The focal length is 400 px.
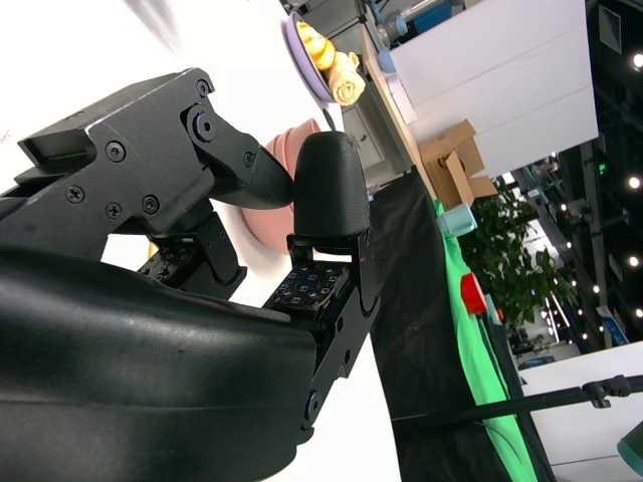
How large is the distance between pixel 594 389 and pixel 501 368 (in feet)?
1.40

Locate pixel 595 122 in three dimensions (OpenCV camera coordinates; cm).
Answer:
(146.4, -65.6, 211.6)

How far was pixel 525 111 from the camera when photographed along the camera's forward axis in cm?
209.4

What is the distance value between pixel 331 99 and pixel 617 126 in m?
3.86

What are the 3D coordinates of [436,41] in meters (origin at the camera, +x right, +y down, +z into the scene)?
(0.543, -0.975, 1.899)

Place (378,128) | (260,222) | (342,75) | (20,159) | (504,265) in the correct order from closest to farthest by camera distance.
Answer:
(20,159) < (260,222) < (342,75) < (378,128) < (504,265)

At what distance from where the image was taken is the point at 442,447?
2.516 feet

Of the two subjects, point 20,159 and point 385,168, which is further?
point 385,168

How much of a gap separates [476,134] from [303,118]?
180.2cm

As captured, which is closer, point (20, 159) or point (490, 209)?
point (20, 159)

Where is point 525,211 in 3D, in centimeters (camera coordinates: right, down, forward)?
(180.3, -28.6, 352.2)

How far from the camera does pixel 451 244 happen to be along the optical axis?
1058 millimetres

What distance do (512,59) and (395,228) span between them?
4.645ft

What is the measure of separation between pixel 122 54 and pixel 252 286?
21.4 cm

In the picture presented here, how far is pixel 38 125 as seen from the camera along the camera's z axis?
211mm

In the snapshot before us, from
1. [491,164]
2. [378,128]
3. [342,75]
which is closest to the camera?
[342,75]

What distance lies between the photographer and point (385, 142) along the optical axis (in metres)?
1.93

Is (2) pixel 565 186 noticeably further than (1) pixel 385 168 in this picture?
Yes

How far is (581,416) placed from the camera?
2.06 metres

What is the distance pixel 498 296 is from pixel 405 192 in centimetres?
260.3

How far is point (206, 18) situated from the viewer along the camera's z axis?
49.5cm

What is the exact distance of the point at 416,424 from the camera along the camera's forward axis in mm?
812

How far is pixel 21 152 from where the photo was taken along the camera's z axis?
19.5 centimetres
